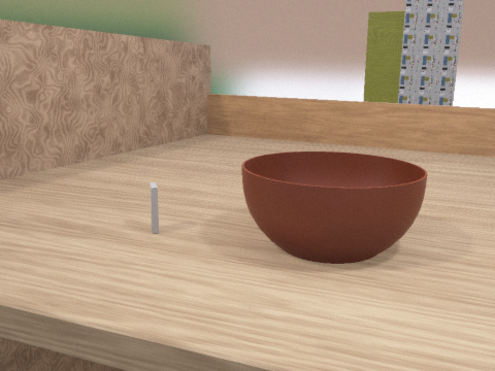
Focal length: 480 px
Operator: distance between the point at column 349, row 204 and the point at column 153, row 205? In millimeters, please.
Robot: about 214 mm
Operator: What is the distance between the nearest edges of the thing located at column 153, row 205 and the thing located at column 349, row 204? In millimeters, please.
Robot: about 89 mm
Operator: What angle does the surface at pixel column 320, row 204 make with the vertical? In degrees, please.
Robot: about 4°
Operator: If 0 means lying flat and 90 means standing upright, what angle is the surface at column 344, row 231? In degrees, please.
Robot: about 70°
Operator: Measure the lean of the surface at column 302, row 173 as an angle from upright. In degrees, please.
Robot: about 10°
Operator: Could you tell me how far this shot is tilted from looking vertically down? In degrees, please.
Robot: about 76°
